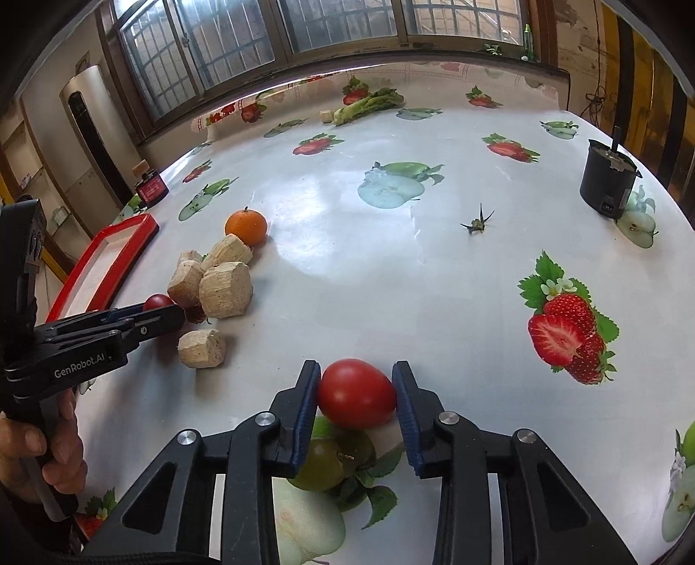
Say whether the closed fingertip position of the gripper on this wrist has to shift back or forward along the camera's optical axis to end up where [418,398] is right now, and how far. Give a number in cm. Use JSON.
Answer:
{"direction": "back", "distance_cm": 3.8}

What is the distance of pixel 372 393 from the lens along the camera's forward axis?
0.104 meters

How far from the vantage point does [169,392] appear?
144mm

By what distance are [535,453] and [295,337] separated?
13.4 cm

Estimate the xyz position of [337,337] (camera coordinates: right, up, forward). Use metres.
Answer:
(-0.010, -0.021, 0.149)

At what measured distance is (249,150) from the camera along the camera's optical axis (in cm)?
40.3

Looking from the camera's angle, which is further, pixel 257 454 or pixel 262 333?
pixel 262 333

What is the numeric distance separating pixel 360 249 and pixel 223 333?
112 millimetres

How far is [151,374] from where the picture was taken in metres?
0.155

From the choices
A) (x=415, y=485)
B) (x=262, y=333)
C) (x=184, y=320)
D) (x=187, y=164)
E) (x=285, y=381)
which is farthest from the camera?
(x=187, y=164)

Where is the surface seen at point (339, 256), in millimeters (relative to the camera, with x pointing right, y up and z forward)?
(-11, 30, 186)

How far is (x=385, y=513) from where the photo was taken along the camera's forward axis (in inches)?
3.55

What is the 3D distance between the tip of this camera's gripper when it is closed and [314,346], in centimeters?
3.2

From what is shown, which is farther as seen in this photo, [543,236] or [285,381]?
[543,236]

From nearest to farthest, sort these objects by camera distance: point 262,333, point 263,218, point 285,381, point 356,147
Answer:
point 285,381, point 262,333, point 263,218, point 356,147

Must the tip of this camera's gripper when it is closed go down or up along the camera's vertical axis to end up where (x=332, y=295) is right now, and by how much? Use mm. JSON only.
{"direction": "up", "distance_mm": 39}

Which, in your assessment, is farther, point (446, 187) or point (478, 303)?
point (446, 187)

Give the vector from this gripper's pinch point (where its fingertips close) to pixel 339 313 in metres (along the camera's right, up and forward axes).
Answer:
(-0.010, 0.028, 0.029)

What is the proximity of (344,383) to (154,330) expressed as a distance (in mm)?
135

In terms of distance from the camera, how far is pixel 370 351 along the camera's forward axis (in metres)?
0.140

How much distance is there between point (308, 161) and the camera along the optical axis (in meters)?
0.301

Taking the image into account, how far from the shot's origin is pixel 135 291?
22.3 cm

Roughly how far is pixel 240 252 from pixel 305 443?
0.152 meters

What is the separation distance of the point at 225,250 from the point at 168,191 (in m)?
0.391

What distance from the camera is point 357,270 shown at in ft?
0.574

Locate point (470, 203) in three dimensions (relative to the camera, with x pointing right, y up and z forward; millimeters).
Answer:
(96, 80, 198)

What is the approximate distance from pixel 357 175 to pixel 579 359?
249mm
